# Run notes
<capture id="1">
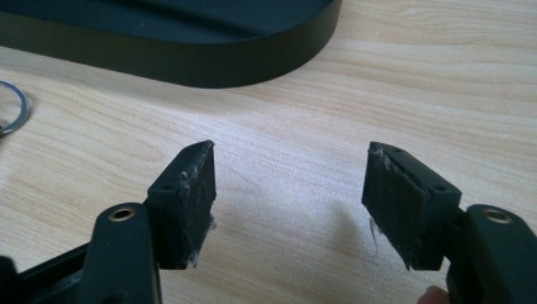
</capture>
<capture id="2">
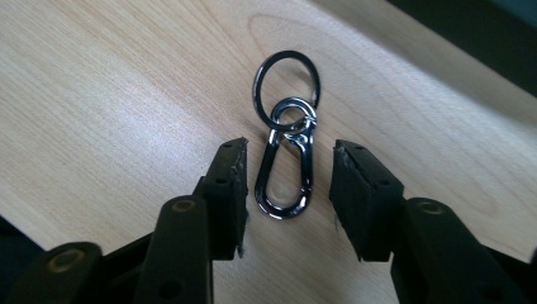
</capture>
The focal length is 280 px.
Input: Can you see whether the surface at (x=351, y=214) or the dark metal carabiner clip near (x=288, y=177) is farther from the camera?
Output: Farther: the dark metal carabiner clip near (x=288, y=177)
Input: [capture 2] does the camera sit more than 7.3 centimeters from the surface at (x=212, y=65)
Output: Yes.
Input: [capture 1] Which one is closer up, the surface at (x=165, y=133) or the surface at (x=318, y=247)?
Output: Going with the surface at (x=318, y=247).
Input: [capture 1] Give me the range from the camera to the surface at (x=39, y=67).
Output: Depth: 16 centimeters.
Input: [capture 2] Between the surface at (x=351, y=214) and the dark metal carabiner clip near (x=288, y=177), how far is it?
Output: Looks like 4 centimeters.
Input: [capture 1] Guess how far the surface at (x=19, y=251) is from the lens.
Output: I'd estimate 11 centimeters.
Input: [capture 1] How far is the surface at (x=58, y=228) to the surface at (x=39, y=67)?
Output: It comes to 10 centimeters.
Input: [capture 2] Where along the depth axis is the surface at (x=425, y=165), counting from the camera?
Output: Close to 11 centimeters.
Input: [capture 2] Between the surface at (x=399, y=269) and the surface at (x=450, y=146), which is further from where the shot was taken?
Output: That's the surface at (x=450, y=146).
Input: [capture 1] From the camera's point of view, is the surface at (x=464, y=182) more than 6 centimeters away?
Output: Yes.
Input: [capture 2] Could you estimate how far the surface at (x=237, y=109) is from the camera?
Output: 12 centimeters from the camera.
